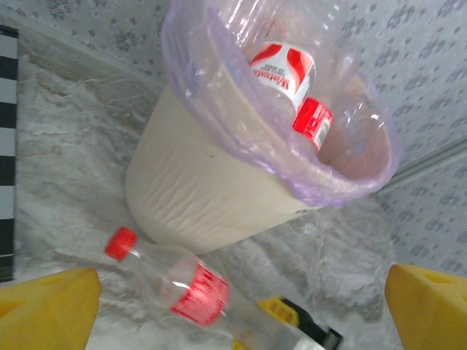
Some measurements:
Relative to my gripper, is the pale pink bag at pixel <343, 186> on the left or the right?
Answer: Right.
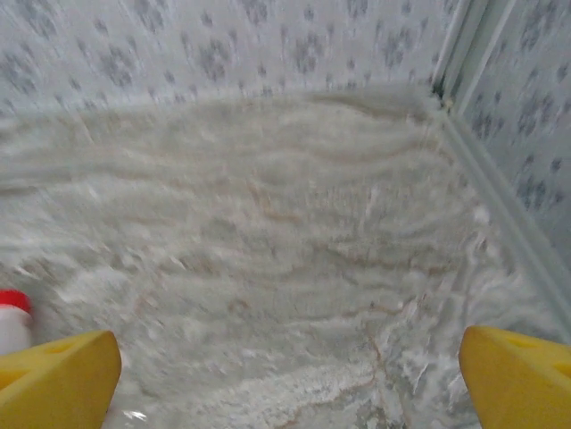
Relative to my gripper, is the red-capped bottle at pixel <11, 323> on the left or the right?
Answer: Left.
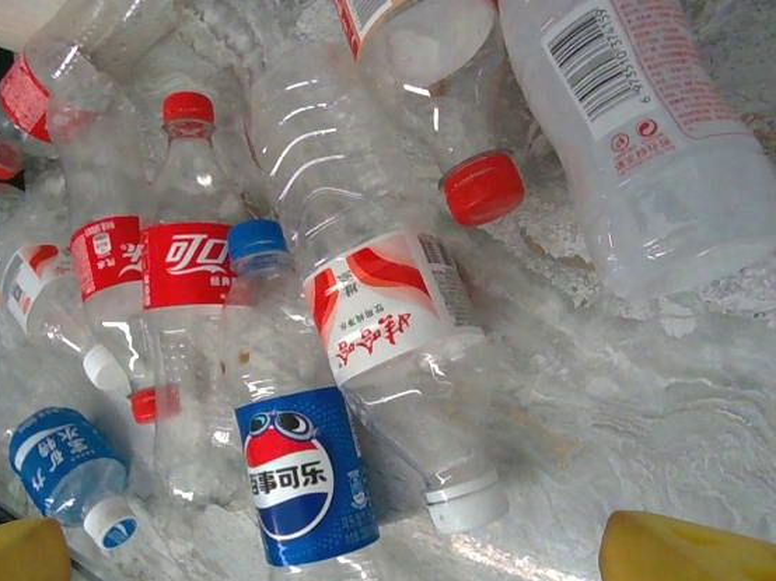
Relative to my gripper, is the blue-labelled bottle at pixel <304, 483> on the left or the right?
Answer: Left.
